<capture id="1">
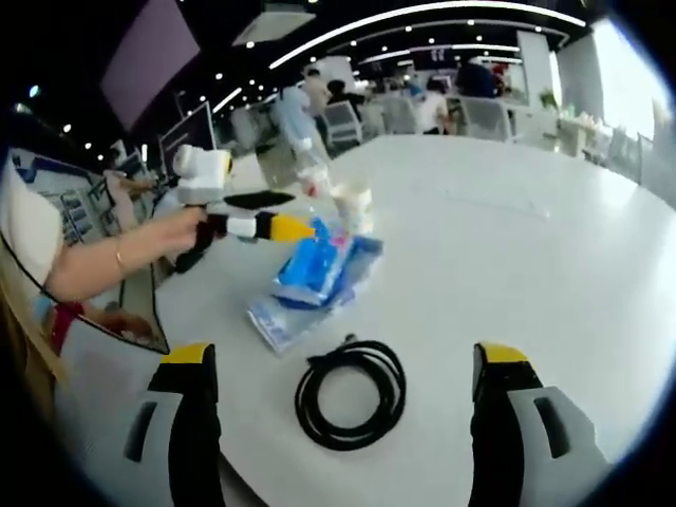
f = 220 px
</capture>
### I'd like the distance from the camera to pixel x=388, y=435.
14.7 cm

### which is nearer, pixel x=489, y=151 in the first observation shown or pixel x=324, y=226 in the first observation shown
pixel x=324, y=226 in the first observation shown

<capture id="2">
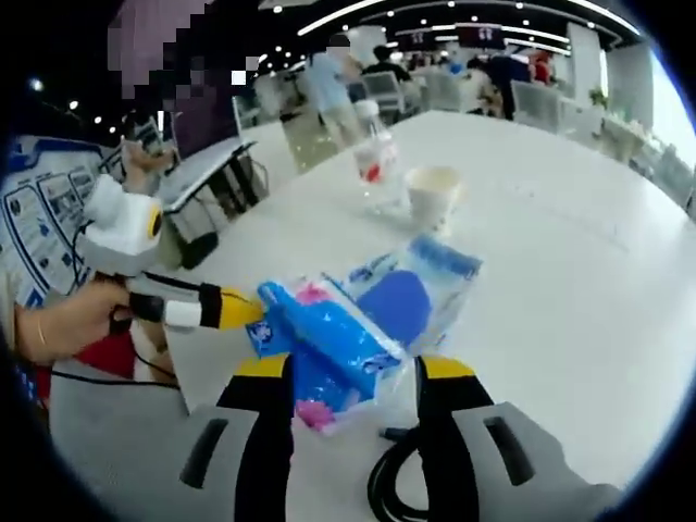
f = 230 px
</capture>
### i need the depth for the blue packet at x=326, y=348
16.0 cm

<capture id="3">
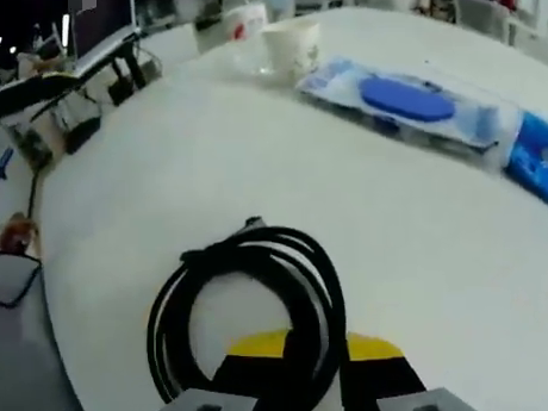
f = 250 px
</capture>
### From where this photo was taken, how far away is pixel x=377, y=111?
20.8 cm

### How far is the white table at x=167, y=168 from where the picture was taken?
24.1 cm

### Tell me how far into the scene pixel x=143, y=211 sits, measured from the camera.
21.0 cm

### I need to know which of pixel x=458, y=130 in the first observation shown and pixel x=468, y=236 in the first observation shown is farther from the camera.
pixel x=458, y=130 in the first observation shown

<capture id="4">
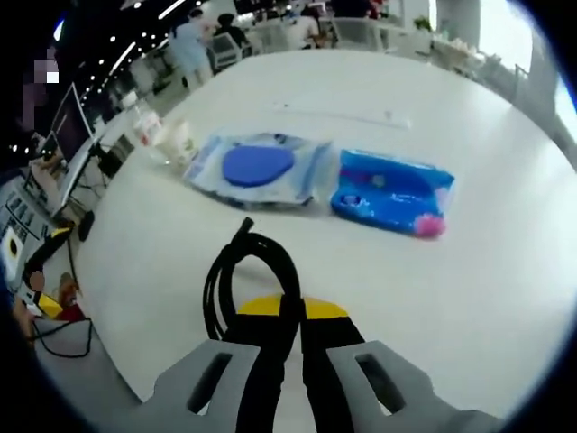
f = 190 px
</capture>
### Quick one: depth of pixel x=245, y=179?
23.4 cm

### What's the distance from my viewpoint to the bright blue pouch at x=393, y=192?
18.2 cm

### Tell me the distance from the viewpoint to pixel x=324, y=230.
19.4 cm

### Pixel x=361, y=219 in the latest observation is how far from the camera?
19.0 cm

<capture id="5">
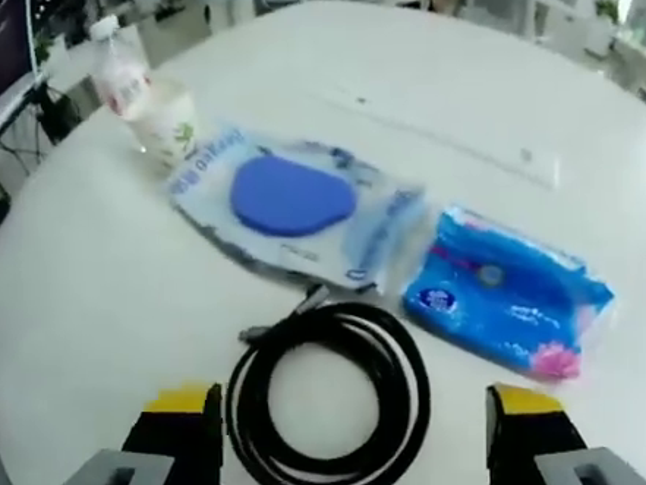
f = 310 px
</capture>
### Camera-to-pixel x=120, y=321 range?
20.2 cm

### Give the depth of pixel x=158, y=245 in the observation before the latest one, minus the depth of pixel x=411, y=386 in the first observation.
4.6 cm

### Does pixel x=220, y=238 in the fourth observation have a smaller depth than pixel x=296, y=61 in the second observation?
yes

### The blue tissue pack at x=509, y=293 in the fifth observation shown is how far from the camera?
16.7 cm

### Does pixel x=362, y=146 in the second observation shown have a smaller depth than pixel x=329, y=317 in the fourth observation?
no

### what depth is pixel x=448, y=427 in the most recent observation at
14.3 cm

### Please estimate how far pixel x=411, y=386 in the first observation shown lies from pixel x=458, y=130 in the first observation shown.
279.5 cm

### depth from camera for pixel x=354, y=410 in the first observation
17.6 cm

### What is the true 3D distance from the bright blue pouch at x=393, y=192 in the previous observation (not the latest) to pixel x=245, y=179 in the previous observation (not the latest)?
17.5 cm

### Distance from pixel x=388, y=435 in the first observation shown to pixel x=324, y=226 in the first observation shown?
29.8 cm

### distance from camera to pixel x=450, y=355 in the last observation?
16.8 cm

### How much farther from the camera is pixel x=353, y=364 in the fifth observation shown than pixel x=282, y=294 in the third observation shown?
3.7 cm

